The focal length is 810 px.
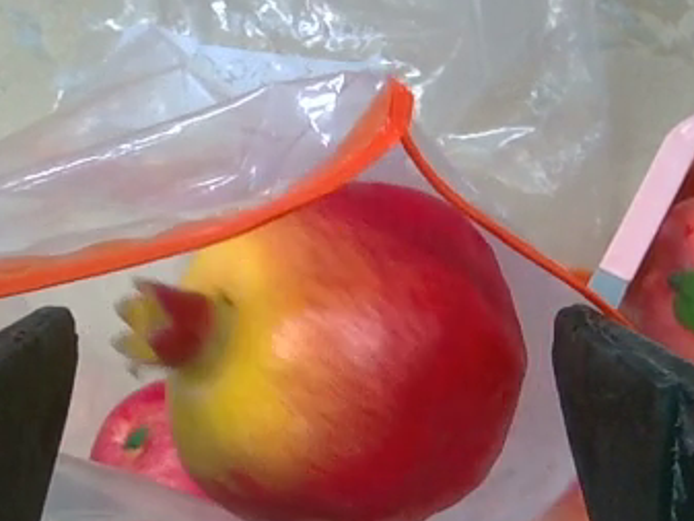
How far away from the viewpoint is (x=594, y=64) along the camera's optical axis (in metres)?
0.353

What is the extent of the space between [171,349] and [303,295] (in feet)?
0.089

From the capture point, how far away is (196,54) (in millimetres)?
388

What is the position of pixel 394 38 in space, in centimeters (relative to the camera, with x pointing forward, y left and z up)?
(36.2, -2.1, 10.0)

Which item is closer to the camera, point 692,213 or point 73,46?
point 692,213

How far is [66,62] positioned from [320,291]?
0.318 m

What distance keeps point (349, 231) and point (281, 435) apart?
0.039m

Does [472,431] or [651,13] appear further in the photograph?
[651,13]

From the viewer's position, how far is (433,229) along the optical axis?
16.1cm

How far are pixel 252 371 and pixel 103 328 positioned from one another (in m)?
0.262

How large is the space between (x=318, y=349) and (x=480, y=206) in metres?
0.226

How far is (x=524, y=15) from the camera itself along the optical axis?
14.17 inches

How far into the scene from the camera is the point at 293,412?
145 millimetres

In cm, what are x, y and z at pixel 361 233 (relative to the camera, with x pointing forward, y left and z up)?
(15.3, -0.3, 0.5)

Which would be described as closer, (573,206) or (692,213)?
(692,213)

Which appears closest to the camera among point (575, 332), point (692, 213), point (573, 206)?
point (575, 332)

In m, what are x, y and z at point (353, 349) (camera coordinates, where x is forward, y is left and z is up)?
(0.144, -0.001, -0.016)

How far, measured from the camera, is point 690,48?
0.345 m

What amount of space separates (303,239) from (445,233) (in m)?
0.030

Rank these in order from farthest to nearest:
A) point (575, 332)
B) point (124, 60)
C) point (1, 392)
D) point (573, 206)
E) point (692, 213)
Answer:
point (124, 60) → point (573, 206) → point (692, 213) → point (575, 332) → point (1, 392)

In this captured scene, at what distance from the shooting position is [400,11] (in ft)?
1.199

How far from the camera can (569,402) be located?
14.4cm

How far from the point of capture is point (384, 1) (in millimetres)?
366
